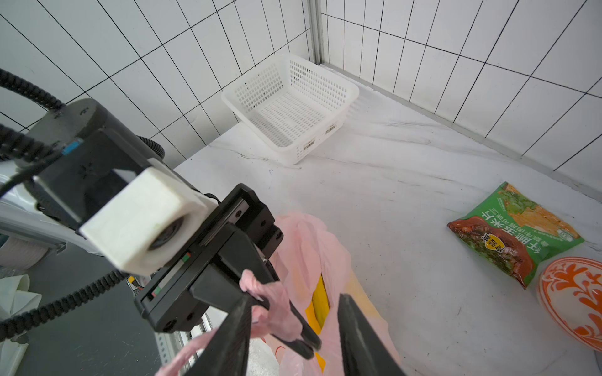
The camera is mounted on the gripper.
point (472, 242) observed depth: 0.383 metres
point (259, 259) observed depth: 0.135 metres
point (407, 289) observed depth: 0.382 metres
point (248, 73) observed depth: 0.655 metres
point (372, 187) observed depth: 0.495 metres
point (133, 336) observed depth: 0.435 metres
